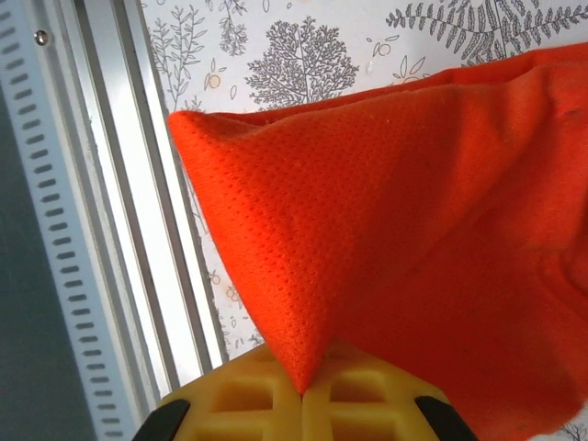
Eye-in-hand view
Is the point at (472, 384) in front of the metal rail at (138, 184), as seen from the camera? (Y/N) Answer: Y
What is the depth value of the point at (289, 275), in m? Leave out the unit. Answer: 0.063
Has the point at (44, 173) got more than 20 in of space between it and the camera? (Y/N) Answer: N
